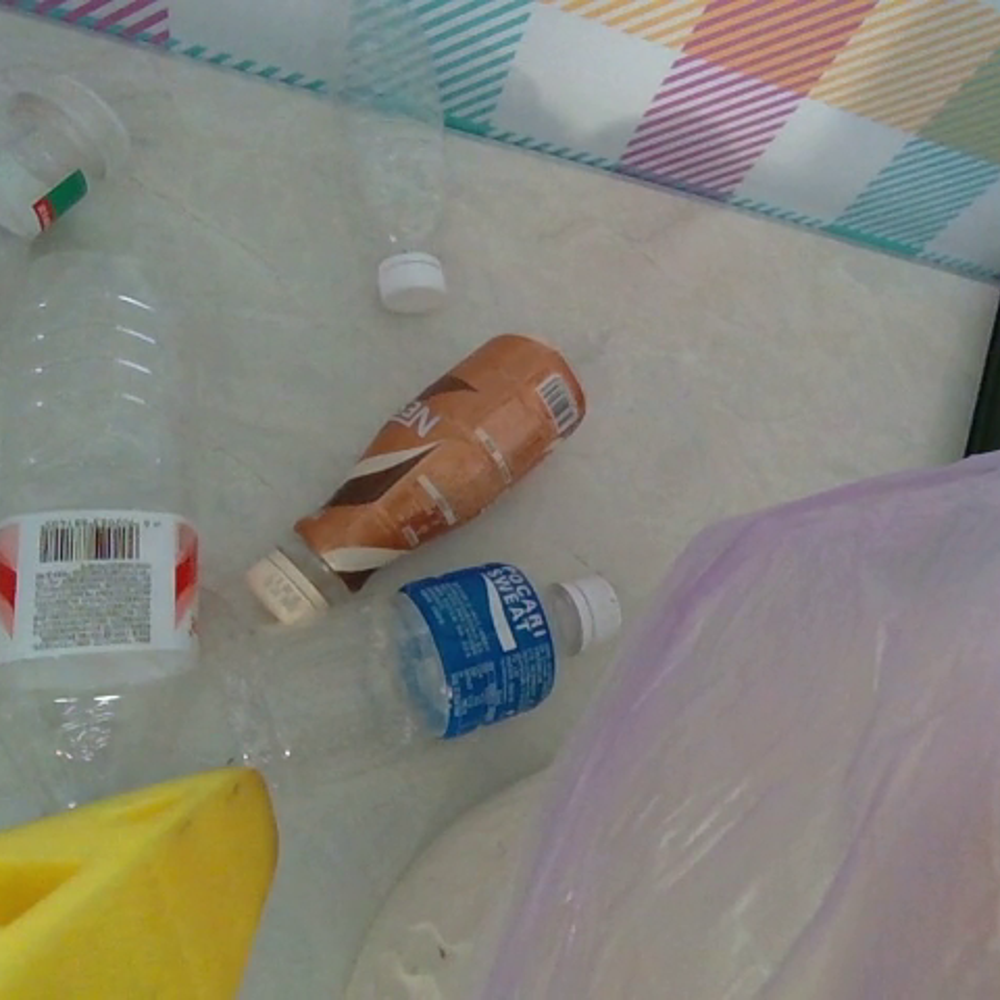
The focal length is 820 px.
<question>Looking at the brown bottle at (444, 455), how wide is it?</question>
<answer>5.0cm</answer>
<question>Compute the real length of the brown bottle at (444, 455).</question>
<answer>16.2cm</answer>
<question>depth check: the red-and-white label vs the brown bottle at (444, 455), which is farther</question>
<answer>the brown bottle</answer>
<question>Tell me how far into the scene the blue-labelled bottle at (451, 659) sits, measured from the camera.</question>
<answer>30.3cm</answer>
